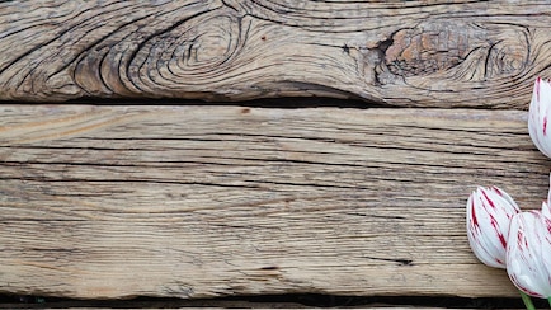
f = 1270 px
Depth estimate for the tulip at pixel [538, 254], please. [centimeters]
80.0 centimetres, roughly.
Work out how far the spot at pixel [446, 78] is from the camera's viewpoint. [centimeters]
It's roughly 88.2 centimetres from the lens.
Need depth of the spot at pixel [212, 97] from the camera. [centimeters]
Maybe 88.6 centimetres.
